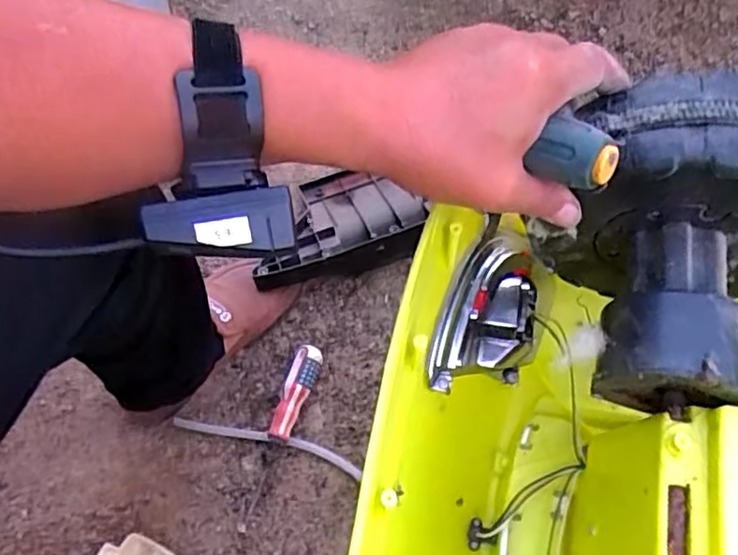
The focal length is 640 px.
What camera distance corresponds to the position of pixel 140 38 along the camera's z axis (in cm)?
27.7

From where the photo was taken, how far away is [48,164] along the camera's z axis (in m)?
0.274

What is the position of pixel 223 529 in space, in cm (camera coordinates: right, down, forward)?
(-15.9, 27.5, 69.7)

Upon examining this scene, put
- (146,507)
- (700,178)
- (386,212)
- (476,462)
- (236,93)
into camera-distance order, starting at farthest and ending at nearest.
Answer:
(386,212), (146,507), (476,462), (700,178), (236,93)

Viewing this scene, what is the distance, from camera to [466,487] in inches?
18.03

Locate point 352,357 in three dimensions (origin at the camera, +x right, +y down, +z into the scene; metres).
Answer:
(-0.020, 0.096, 0.765)

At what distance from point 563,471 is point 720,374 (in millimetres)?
172

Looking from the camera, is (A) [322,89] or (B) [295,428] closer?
(A) [322,89]

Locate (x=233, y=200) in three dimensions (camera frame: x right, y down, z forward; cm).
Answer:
(-6.3, -3.6, 29.6)

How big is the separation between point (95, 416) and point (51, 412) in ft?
0.170

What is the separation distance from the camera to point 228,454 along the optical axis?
726 millimetres

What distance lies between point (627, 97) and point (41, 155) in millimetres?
281

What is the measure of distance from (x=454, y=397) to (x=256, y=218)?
0.226 metres

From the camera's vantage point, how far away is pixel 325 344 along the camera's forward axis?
774 mm

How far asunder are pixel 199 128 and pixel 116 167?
1.67 inches

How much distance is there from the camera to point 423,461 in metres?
0.414

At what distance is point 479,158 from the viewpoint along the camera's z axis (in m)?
0.301

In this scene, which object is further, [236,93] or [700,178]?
[700,178]

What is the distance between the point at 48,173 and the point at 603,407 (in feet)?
1.355

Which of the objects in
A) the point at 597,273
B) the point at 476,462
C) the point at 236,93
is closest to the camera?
the point at 236,93

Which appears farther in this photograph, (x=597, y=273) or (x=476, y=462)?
(x=476, y=462)

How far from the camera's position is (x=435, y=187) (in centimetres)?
31.3

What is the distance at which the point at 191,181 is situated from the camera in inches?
11.66
